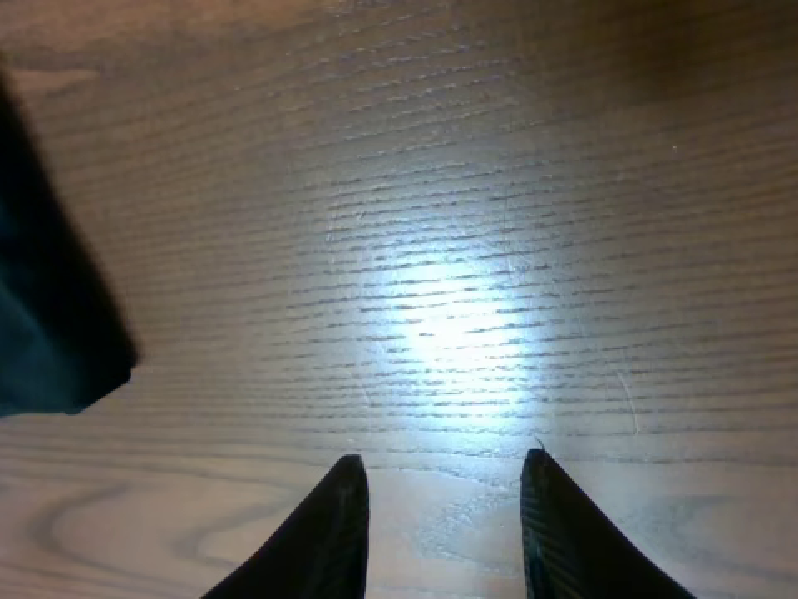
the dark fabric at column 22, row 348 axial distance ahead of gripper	10 centimeters.
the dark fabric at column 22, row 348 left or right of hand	Left.
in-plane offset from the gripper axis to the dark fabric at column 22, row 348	Left by 16 centimeters, down by 3 centimeters.
